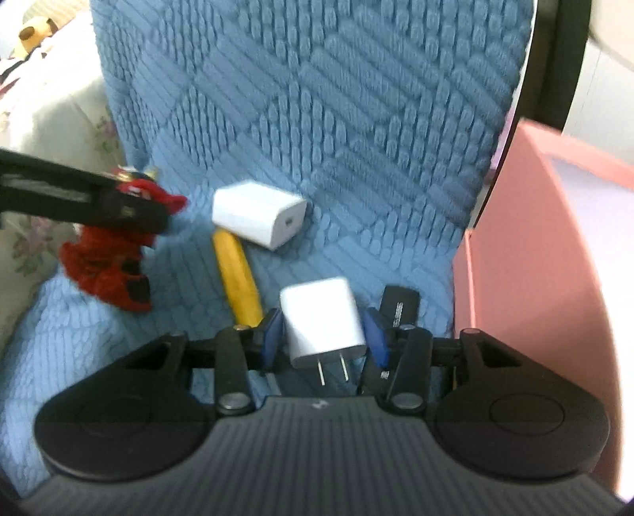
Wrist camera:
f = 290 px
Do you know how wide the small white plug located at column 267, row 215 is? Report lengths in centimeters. About 7.0 centimeters
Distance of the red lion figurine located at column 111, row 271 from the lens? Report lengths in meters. About 0.149 meters
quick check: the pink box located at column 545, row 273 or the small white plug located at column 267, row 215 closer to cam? The pink box
